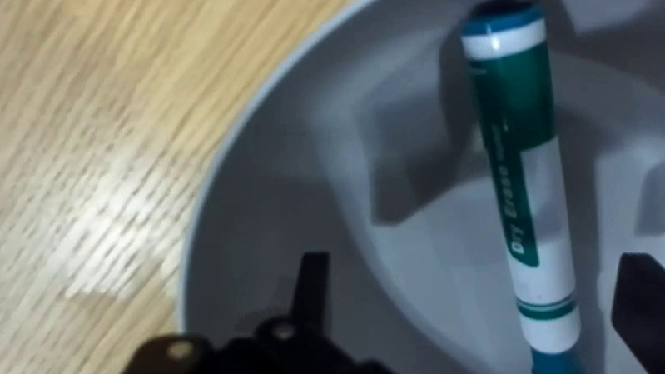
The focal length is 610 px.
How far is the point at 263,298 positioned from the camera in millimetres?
158

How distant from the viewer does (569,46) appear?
0.164 m

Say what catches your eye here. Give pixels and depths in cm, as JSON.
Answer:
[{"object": "grey bowl", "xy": [275, 245], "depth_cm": 16.3}, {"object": "green marker", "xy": [524, 161], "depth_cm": 15.2}]

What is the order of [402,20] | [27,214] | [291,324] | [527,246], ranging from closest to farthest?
[291,324] < [402,20] < [527,246] < [27,214]

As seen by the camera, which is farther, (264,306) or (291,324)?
(264,306)

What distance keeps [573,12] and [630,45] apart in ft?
0.064

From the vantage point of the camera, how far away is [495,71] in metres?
0.143

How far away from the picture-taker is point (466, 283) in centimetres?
19.8

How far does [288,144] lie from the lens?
6.02 inches

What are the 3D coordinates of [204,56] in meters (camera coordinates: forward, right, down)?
(0.178, -0.036, -0.037)

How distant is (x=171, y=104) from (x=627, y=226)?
144mm

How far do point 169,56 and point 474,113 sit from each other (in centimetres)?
9.0

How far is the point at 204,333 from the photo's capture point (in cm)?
13.1

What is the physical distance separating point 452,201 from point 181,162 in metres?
0.084

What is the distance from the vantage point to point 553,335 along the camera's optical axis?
17.4 centimetres

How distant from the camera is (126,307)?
0.204 metres

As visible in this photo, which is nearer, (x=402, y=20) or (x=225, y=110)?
(x=402, y=20)

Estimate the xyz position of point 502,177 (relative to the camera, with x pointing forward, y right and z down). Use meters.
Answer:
(0.157, 0.044, -0.003)
